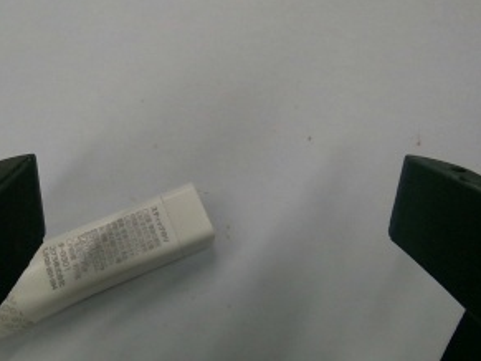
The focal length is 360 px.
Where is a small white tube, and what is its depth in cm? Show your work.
Location: (113, 257)
Opposite edges: (73, 230), (100, 291)
Span in pixels = √((100 − 73)² + (291 − 230)²) = 67 px
True span ≈ 2.1 cm
Distance = focal length × true span / span in pixels = 360 × 2.1 / 67 = 11.3 cm
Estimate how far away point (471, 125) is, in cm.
14.4
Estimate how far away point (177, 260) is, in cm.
13.1
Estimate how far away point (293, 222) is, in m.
0.134
